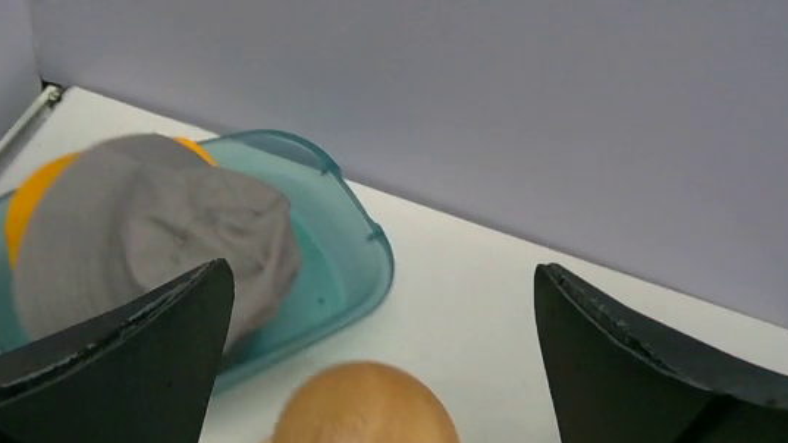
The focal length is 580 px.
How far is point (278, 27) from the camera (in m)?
0.605
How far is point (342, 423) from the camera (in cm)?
34.4
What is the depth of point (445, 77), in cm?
62.5
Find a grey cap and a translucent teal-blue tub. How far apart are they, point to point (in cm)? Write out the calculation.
Grey cap: pixel (138, 213), depth: about 43.4 cm
Translucent teal-blue tub: pixel (344, 280), depth: about 65.7 cm
Difference in the image plane: about 15.4 cm
Depth difference = 65.7 - 43.4 = 22.3 cm
Straight-line distance = sqrt(difference in the image plane^2 + depth difference^2) = sqrt(15.4^2 + 22.3^2) = 27.1 cm
